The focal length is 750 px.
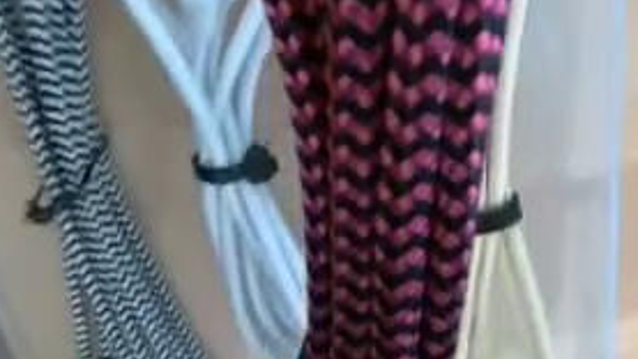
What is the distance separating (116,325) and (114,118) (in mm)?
50

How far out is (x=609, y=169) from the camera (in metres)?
0.191

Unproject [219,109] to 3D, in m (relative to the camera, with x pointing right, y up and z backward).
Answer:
(-0.020, 0.014, -0.153)

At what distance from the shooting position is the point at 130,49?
158 millimetres

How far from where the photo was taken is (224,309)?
183 millimetres

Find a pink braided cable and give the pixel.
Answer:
(385, 127)

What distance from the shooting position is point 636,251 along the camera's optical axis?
0.661ft

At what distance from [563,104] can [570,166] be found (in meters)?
0.016

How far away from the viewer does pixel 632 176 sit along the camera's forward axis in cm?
19.3

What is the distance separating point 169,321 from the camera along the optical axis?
17.9cm

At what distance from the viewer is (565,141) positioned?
0.187 metres

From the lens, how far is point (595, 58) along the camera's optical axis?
0.180 m

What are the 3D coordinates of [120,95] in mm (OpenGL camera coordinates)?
(-43, 18, -162)

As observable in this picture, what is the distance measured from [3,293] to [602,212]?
0.503ft
